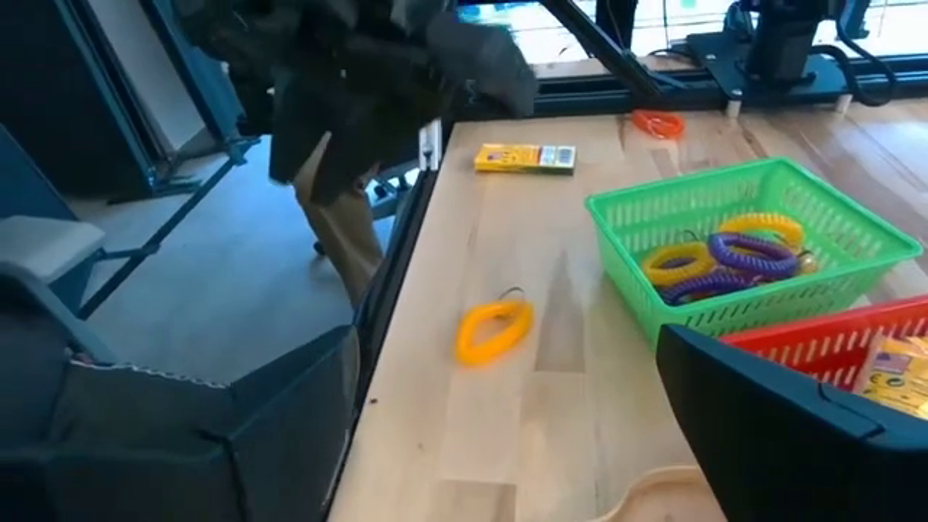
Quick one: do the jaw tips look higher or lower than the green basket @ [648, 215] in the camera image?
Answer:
lower
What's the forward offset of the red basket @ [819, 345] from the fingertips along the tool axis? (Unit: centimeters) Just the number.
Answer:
10.5
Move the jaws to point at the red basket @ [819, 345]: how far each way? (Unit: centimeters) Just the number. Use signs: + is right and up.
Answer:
(16.1, -6.5)
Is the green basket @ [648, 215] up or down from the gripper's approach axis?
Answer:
down
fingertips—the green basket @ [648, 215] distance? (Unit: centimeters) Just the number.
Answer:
25.9
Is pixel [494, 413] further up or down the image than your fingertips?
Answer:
down
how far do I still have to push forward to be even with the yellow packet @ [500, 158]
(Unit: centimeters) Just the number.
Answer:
36.9
